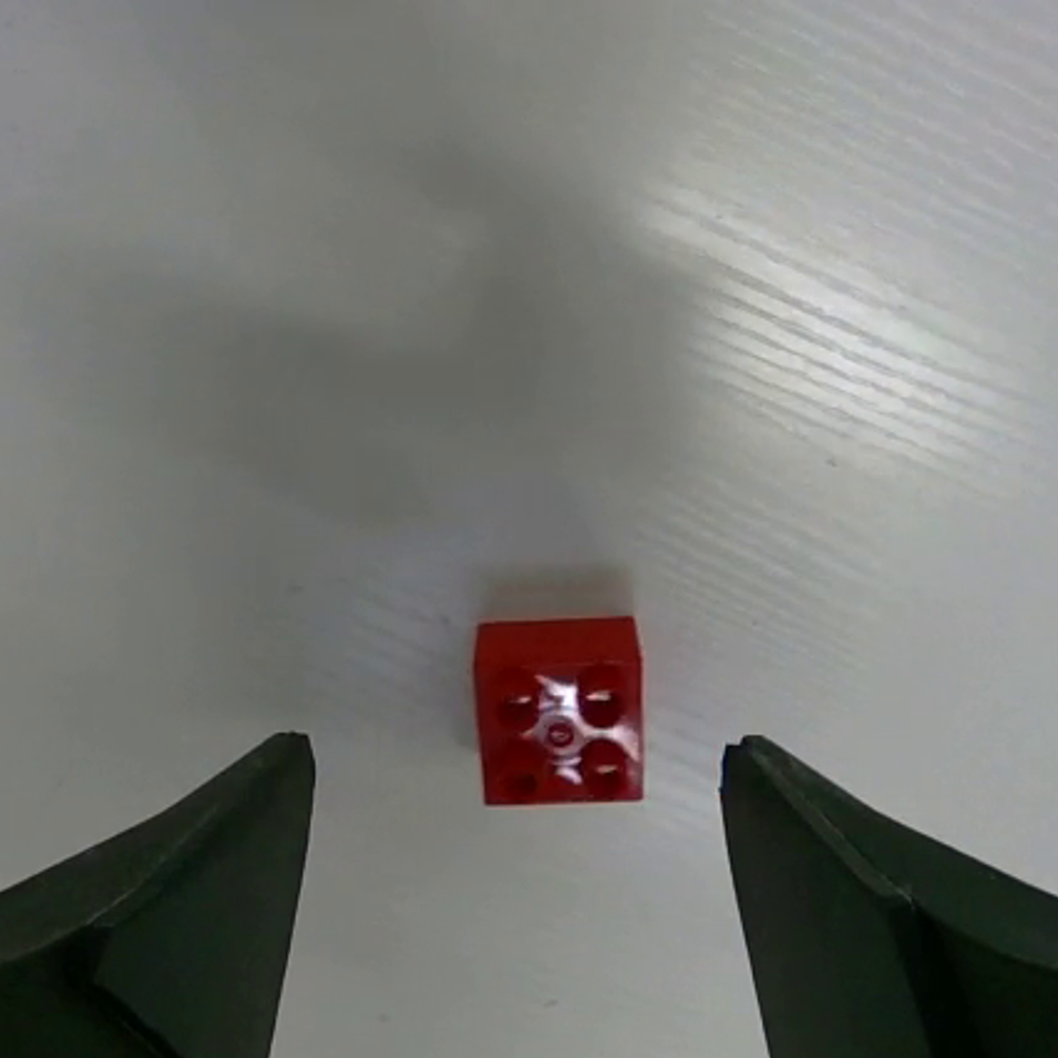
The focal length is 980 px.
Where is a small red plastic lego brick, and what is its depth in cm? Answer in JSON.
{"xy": [555, 681], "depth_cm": 17.8}
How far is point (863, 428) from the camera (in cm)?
17.8
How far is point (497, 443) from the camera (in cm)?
18.0
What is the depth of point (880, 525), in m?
0.185
